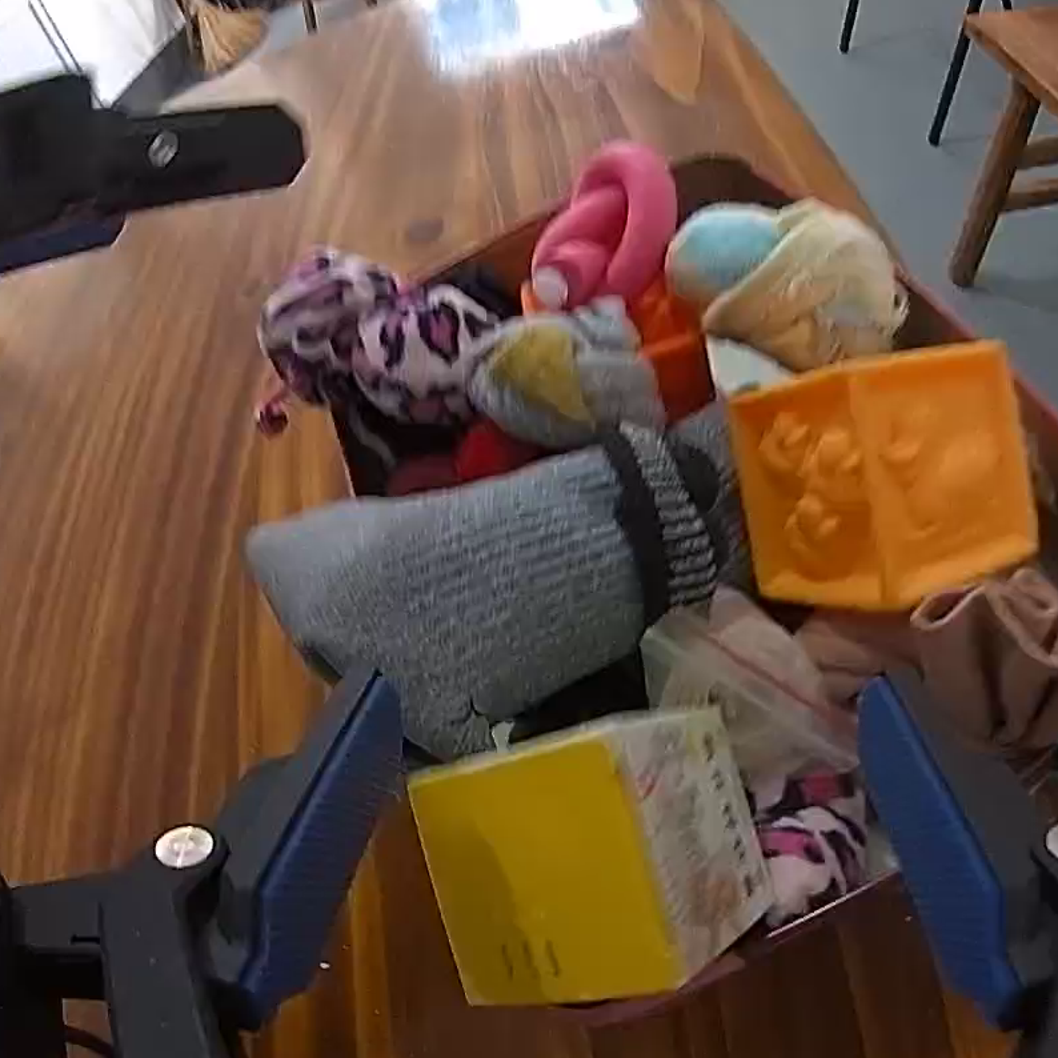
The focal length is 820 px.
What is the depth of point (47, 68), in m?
2.205
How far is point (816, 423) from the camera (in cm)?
17.7
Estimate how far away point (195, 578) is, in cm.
31.9
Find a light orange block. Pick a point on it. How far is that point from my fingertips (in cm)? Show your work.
Where the fingertips would meet: at (634, 697), depth ≈ 12.9 cm
Light orange block: at (884, 476), depth ≈ 16.7 cm
Forward = object depth - fingertip depth = 16.7 - 12.9 = 3.8 cm
Right of the fingertips ≈ 5.3 cm
Down from the fingertips ≈ -3.5 cm
Straight-line distance = √(forward² + right² + down²) = √(3.8² + 5.3² + (-3.5)²) = 7.4 cm
